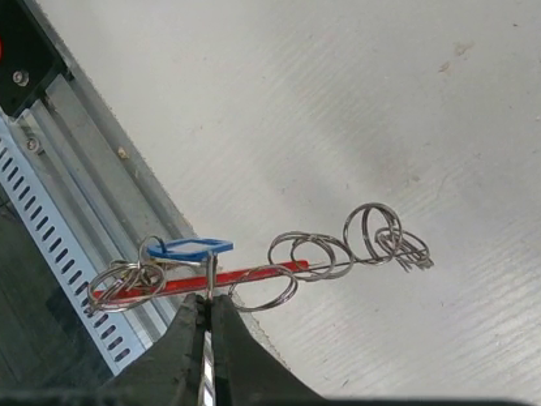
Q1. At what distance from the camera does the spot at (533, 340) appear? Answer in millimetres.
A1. about 291 mm

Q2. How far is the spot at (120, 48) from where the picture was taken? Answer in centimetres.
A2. about 38.7 cm

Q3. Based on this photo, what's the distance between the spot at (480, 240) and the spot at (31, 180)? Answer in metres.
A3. about 0.344 m

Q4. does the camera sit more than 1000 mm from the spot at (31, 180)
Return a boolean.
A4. false

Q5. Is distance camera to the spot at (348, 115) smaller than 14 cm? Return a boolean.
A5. false

